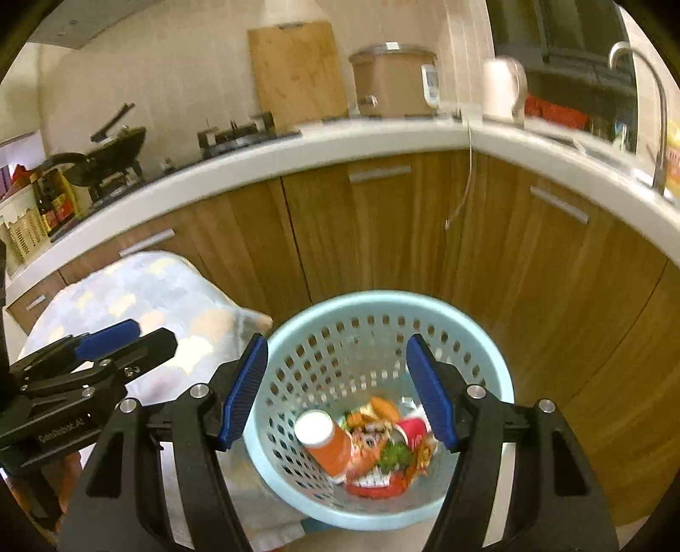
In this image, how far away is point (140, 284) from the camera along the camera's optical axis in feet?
1.051

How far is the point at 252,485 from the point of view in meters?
0.174

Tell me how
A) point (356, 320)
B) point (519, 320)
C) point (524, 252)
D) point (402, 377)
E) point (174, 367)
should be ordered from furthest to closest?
point (519, 320) > point (524, 252) > point (402, 377) > point (356, 320) > point (174, 367)

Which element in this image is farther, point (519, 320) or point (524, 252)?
point (519, 320)

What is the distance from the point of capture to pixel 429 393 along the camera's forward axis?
0.087 meters

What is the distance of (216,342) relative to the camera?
237mm

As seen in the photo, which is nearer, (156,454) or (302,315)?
(156,454)

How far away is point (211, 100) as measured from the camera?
718mm

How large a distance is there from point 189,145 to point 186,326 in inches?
34.00

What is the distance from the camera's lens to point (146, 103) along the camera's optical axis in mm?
613

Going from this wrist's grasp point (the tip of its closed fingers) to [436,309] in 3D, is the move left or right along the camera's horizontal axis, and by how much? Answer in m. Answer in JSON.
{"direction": "right", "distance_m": 0.114}

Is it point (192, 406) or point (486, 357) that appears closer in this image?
point (192, 406)

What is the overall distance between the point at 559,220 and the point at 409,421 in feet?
1.454

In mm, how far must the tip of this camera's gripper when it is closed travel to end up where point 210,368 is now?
152

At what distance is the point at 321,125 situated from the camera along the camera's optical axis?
1.991 ft

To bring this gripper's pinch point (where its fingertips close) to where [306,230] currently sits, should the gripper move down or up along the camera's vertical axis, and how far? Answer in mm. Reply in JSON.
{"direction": "up", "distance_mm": 131}

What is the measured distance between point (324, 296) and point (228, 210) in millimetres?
314

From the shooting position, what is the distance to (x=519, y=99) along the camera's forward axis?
1.690 ft

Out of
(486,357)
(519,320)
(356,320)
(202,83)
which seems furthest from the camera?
(202,83)

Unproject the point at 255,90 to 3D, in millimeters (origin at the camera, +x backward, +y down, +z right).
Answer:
(-752, -686, -309)

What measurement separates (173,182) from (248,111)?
614 millimetres

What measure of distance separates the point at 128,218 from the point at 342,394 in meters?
0.508

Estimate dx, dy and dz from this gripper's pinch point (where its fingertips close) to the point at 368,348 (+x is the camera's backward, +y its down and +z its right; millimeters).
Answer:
(-239, 68, 42)

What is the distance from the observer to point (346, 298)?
0.332 m

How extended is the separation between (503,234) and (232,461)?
644 millimetres

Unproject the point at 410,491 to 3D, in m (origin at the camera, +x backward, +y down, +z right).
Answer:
(-0.273, 0.312, 0.104)

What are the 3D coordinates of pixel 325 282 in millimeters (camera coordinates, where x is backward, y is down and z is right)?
(-626, 14, -32)
